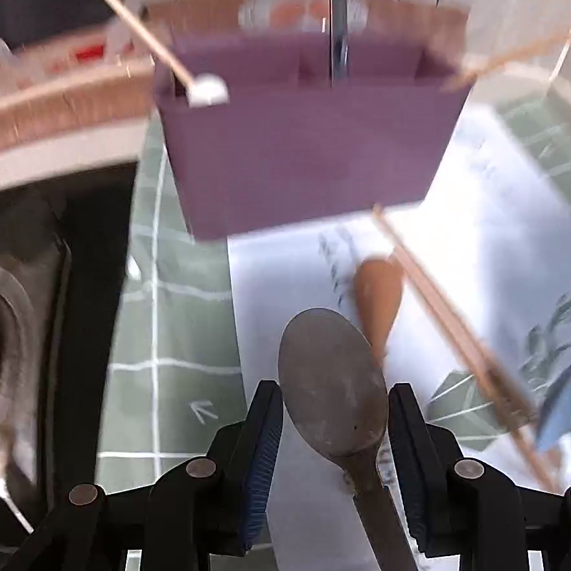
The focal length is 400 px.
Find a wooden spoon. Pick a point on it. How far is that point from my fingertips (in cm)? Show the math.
Where the fingertips would meet: pixel (332, 390), depth ~ 13.1 cm
Wooden spoon: pixel (380, 277), depth ~ 24.7 cm
Forward = object depth - fingertip depth = 24.7 - 13.1 = 11.6 cm
Right of the fingertips ~ 3.0 cm
Down from the fingertips ~ -4.0 cm
Distance = sqrt(forward**2 + right**2 + down**2) = sqrt(11.6**2 + 3.0**2 + (-4.0)**2) = 12.6 cm
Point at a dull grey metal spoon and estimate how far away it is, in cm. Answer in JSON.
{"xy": [332, 385], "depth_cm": 12.3}
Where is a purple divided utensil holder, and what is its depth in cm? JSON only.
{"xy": [297, 148], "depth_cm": 21.3}
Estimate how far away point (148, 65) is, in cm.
29.6
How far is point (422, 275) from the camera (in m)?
0.256
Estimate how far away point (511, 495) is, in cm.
6.6
